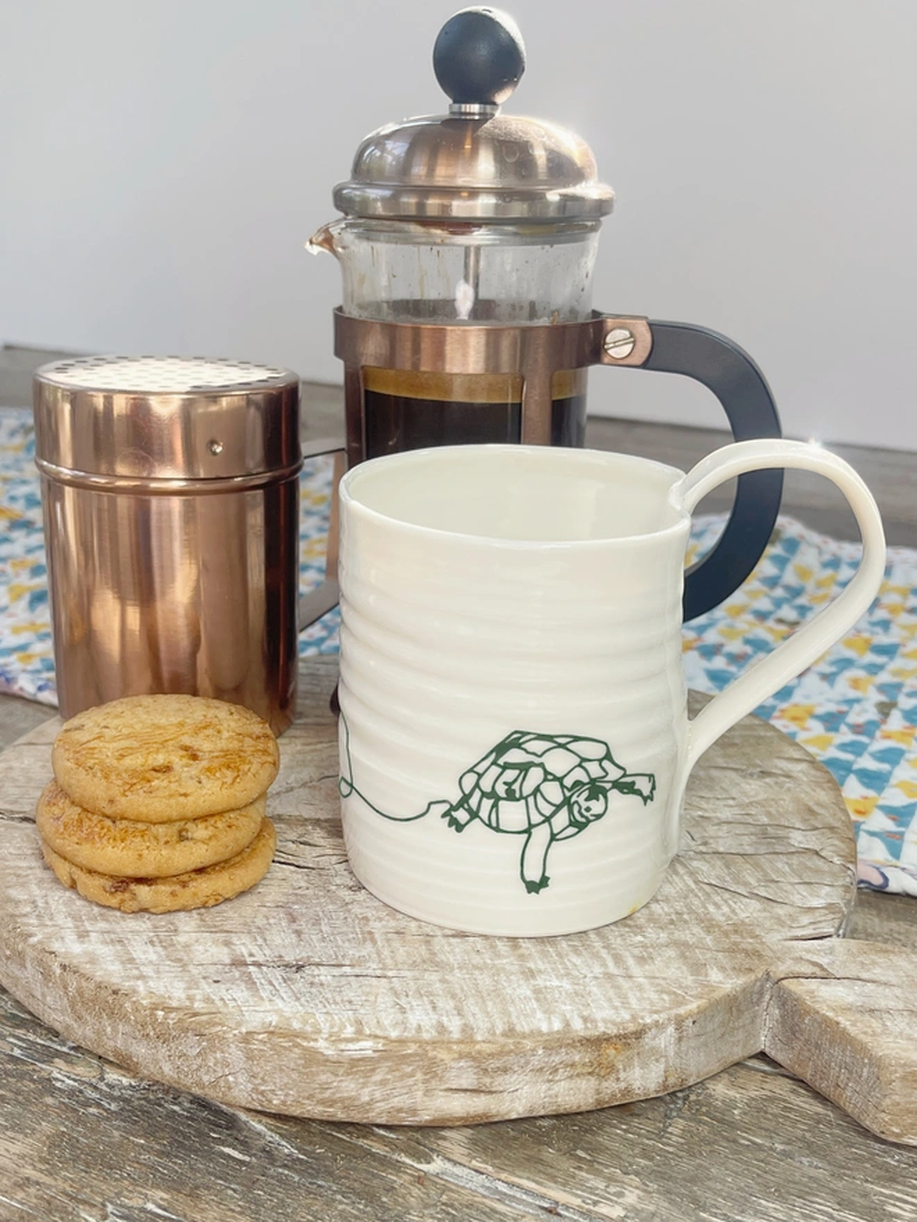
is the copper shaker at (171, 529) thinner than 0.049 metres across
no

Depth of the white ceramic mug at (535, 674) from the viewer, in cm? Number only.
42.4

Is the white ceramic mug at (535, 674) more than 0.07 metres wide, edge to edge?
yes

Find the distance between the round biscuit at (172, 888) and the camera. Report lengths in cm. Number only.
44.2

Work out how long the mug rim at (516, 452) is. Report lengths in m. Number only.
0.086

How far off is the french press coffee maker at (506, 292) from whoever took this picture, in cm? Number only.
53.0

